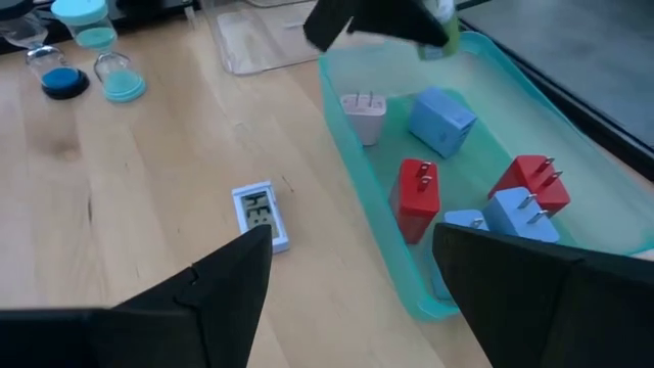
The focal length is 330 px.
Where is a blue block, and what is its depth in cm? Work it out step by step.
Pixel: (441, 121)
Endpoints: (414, 103), (464, 139)
Apparent span = sqrt((464 - 414)**2 + (139 - 103)**2) = 62 px
Real span ~ 5.9 cm
Depth = focal length * real span / apparent span = 330 * 5.9 / 62 = 31.4 cm
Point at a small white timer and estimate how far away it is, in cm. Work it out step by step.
Pixel: (255, 202)
Endpoints: (239, 225), (279, 214)
Apparent span = sqrt((279 - 239)**2 + (225 - 214)**2) = 41 px
Real span ~ 3.3 cm
Depth = focal length * real span / apparent span = 330 * 3.3 / 41 = 26.6 cm
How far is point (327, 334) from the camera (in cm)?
23.8
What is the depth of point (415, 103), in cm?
32.3
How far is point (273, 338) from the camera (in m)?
0.236
